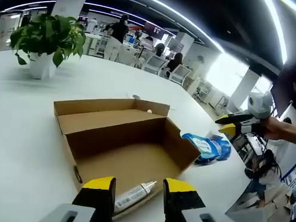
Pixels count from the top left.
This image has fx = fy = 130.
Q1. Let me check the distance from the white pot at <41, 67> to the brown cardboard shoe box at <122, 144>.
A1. 46.0 cm

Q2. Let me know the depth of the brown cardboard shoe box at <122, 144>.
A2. 31.7 cm

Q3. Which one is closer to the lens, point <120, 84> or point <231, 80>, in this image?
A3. point <120, 84>

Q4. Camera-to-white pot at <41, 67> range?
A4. 34.7 cm

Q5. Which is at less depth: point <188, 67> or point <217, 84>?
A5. point <188, 67>

